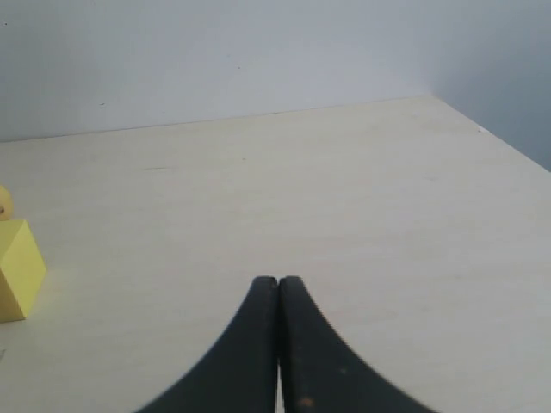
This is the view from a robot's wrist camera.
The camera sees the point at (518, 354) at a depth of 29.3 cm.
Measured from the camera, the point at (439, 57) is 67.6 cm away.
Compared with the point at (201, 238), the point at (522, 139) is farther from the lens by 34.7 cm.
